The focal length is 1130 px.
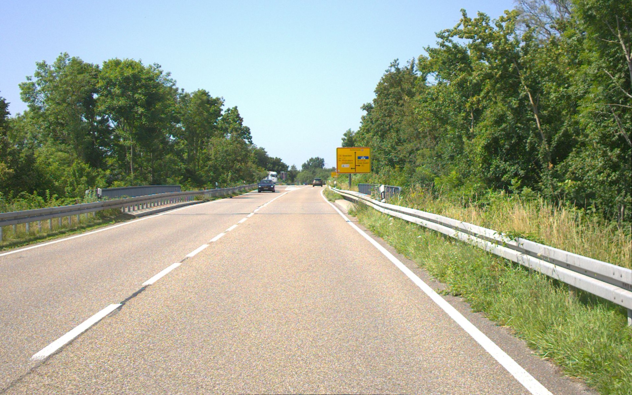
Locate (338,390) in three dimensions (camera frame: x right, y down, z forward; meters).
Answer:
(0.18, 1.38, 7.96)

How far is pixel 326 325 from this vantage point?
1138cm

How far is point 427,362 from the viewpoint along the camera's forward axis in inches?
358

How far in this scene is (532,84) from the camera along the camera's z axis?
117 ft

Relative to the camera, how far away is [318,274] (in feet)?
56.0

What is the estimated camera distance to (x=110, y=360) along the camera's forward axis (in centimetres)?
929

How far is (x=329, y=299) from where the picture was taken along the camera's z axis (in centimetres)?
1380

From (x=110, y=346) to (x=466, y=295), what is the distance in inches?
213

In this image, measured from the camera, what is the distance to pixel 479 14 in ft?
120

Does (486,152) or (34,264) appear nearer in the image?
(34,264)

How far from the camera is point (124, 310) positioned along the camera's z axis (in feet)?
41.5

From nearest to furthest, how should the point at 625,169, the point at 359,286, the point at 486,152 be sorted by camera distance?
1. the point at 359,286
2. the point at 625,169
3. the point at 486,152

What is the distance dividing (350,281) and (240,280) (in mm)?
1608

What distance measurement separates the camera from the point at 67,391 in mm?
7898

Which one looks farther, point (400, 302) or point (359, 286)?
point (359, 286)

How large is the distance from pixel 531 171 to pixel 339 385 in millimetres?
31849

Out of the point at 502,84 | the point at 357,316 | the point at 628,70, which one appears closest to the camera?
the point at 357,316

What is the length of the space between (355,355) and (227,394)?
78.3 inches

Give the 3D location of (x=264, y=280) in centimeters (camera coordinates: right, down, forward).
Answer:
(-72, 125, 1624)

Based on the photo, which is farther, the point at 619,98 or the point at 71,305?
the point at 619,98

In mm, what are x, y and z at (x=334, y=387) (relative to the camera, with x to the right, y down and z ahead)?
(146, 1380, 8089)

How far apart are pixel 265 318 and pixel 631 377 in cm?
535

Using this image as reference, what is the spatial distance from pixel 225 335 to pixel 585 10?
56.8 ft
